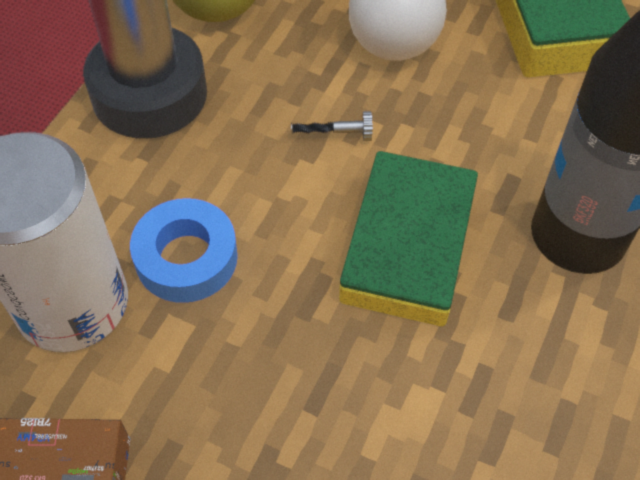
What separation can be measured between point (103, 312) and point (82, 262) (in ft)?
0.173

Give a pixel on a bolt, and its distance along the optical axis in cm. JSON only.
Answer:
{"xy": [339, 127], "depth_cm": 57.7}

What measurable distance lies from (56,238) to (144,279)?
4.19 inches

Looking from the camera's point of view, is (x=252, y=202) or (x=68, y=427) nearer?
(x=68, y=427)

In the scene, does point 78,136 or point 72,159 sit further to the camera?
point 78,136

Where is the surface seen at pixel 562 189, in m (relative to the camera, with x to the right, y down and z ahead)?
(0.134, -0.028, 0.489)

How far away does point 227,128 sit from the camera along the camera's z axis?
592 mm

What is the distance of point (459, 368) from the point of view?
499 mm

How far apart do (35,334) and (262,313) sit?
0.127 meters

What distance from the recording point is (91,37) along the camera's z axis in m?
1.618

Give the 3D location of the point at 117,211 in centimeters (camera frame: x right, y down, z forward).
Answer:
(-12.7, -1.8, 55.5)

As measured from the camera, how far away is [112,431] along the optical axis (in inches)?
17.57

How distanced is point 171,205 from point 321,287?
0.104 meters

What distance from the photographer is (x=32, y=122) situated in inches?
59.38

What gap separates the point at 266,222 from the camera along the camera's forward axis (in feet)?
1.809

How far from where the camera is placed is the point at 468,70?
622mm

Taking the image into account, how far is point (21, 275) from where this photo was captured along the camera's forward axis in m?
0.426

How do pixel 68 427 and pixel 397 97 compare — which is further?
pixel 397 97

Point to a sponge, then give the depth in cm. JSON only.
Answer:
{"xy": [409, 238], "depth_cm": 51.4}
